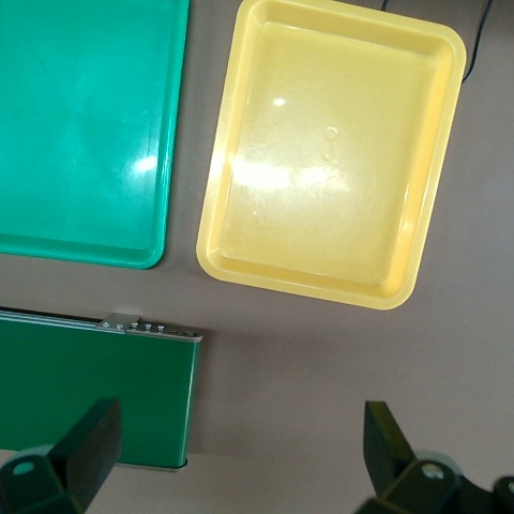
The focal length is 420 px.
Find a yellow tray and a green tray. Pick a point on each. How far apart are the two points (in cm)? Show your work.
Yellow tray: at (341, 91), depth ≈ 49.6 cm
Green tray: at (64, 86), depth ≈ 48.5 cm
Offset in the image plane ≈ 32.8 cm
Depth offset = 49.6 - 48.5 = 1.1 cm
Distance = sqrt(offset in the image plane^2 + depth offset^2) = sqrt(32.8^2 + 1.1^2) = 32.8 cm
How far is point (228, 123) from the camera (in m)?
0.47
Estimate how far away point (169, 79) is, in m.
0.48
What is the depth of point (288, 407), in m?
0.54
